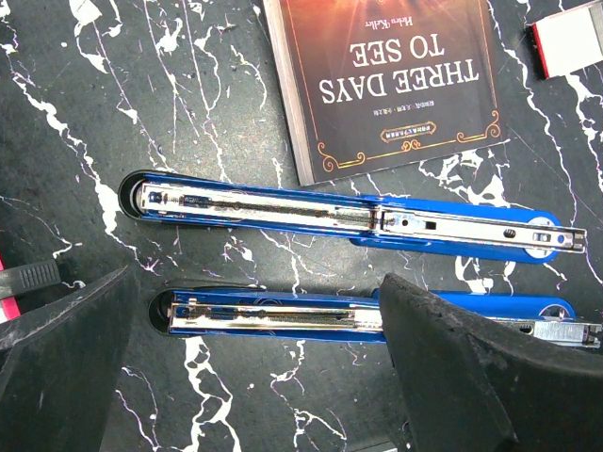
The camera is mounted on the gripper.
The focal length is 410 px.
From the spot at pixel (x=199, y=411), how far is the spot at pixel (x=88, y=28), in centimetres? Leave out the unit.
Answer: 23.0
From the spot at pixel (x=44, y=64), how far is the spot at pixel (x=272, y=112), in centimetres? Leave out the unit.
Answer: 12.9
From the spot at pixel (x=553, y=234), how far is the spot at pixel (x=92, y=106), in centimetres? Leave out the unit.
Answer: 28.8
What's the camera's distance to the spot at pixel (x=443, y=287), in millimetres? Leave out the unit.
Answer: 282
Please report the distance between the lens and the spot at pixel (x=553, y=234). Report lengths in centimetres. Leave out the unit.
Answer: 27.1
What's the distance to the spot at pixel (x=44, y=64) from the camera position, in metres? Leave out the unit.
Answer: 0.208
